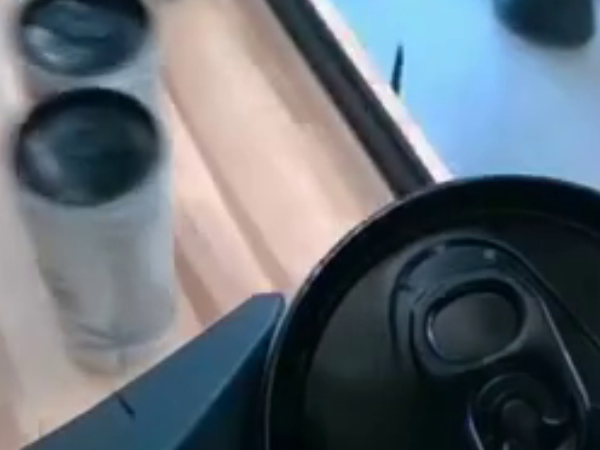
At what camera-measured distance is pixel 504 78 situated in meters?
1.744

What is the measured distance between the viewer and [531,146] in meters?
1.643

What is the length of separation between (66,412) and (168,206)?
140 mm

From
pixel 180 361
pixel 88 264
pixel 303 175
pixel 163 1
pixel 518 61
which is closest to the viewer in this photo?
pixel 180 361

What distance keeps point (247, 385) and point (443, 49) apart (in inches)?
69.41

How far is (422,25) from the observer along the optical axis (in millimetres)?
1800

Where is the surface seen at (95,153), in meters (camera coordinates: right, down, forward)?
(-0.072, -0.026, 0.299)

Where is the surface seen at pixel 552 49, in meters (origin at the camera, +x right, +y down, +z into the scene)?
(0.606, -0.420, 1.812)

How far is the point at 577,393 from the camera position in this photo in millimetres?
85

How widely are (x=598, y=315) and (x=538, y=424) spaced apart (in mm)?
15

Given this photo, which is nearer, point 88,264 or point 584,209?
point 584,209

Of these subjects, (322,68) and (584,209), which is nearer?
(584,209)

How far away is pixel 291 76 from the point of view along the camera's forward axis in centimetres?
53.7

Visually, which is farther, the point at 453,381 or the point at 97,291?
the point at 97,291

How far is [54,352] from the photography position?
42.3cm

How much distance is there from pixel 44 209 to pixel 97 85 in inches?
2.18

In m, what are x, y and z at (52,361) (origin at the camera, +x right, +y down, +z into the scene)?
(-0.121, 0.068, 0.420)

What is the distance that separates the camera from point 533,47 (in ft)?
5.935

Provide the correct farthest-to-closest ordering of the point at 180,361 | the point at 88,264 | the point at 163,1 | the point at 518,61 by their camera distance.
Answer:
the point at 518,61 → the point at 163,1 → the point at 88,264 → the point at 180,361

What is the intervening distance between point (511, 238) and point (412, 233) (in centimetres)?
1.2

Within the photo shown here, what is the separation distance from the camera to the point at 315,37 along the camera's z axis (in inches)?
21.51

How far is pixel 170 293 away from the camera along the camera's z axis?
38.6 centimetres

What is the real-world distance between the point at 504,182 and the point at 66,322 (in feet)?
1.034
